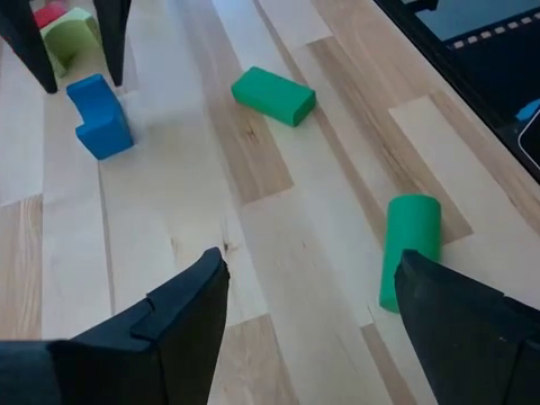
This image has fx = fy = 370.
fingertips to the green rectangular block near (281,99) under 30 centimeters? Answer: Yes
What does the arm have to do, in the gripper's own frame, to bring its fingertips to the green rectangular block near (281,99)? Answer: 0.7 centimeters left / 3.7 centimeters up / 18.5 centimeters forward
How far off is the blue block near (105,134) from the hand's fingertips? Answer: Roughly 21.9 centimeters
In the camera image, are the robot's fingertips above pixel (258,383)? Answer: Yes
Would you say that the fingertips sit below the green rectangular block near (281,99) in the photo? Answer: Yes
